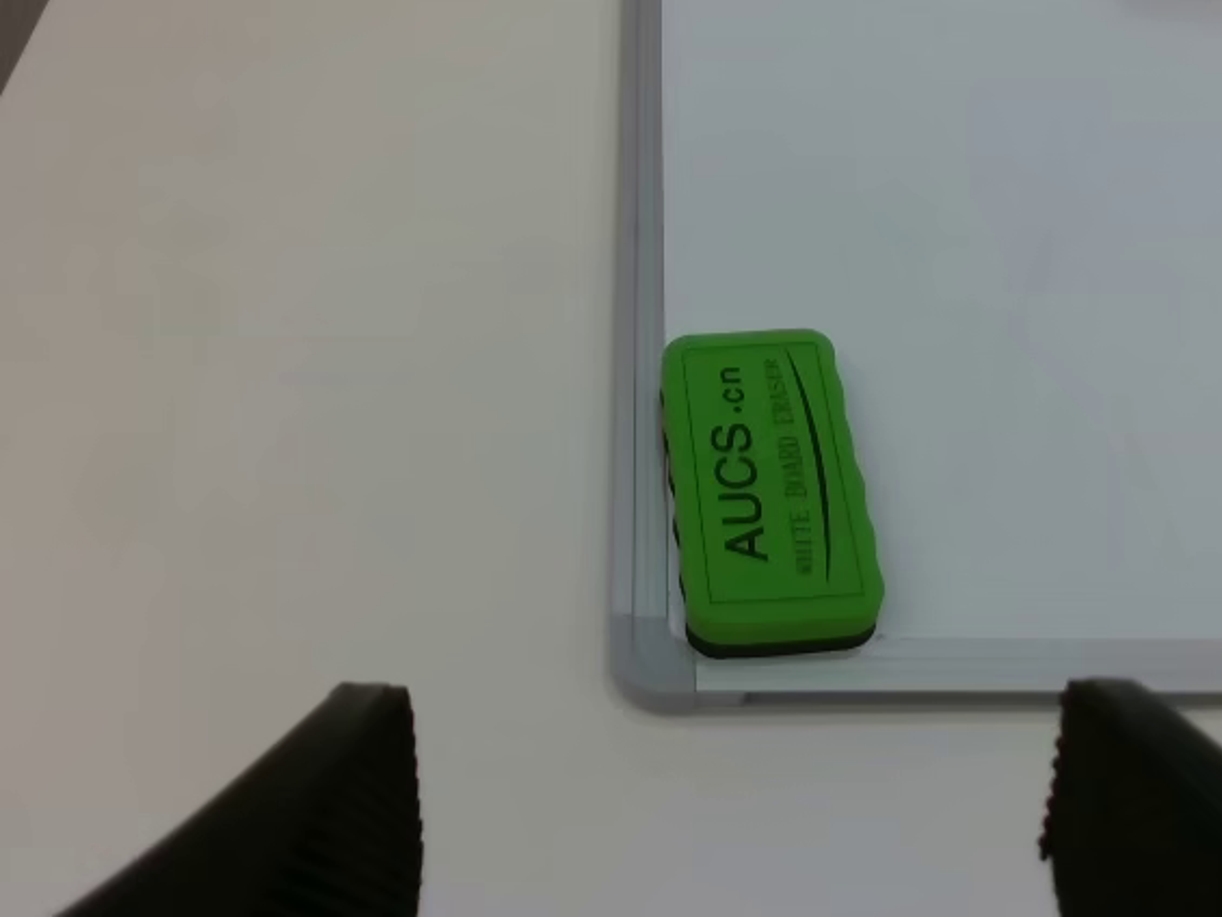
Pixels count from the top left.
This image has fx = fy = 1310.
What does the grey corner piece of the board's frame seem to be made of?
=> Plastic
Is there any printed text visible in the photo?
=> Yes
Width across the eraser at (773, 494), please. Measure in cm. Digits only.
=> 6.1
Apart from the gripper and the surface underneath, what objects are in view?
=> A green eraser and a whiteboard
